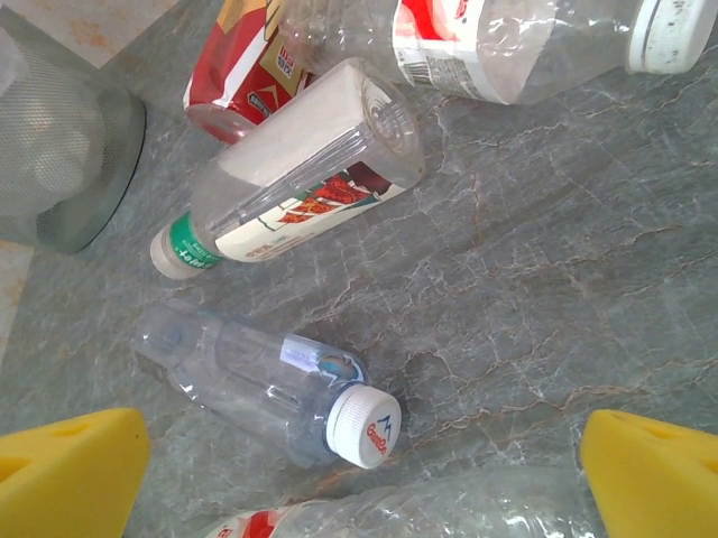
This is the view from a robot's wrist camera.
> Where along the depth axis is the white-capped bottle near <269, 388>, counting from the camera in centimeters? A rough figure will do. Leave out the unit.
20
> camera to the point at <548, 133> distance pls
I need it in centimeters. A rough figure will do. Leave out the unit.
21
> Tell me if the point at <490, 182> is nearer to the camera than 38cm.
yes
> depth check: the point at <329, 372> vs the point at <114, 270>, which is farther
point at <114, 270>
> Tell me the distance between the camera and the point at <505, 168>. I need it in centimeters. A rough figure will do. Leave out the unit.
22
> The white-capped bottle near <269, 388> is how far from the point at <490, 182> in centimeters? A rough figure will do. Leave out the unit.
15
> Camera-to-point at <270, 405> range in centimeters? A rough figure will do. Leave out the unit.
19
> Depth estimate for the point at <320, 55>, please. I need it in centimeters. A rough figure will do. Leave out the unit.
26
